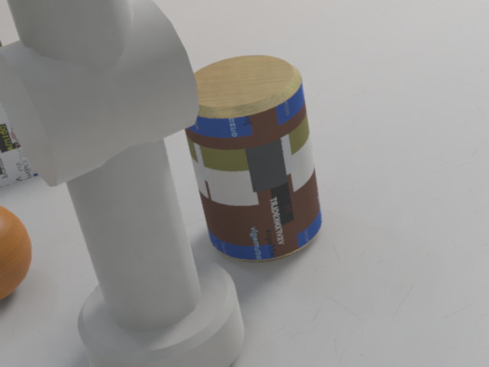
Input: Estimate how far the spot at (49, 123) lies from the can near (254, 158) in the physical scene. [cm] Digits only.
Output: 16.0
Input: More than 20 centimetres between the camera and the can near (254, 158)? Return a boolean.
Output: true
Input: For this image, determine the depth of the spot at (50, 138). [cm] Digits only.
Output: 37.0
Input: In this picture, how far from the camera is the spot at (69, 303)? [cm] Digits only.
Output: 54.4
Input: How far away does the spot at (202, 146) sit from the point where this was shot? [cm] Digits only.
Output: 50.9
Input: Distance of the spot at (107, 4) from the lens? [cm] Digits only.
Output: 37.0
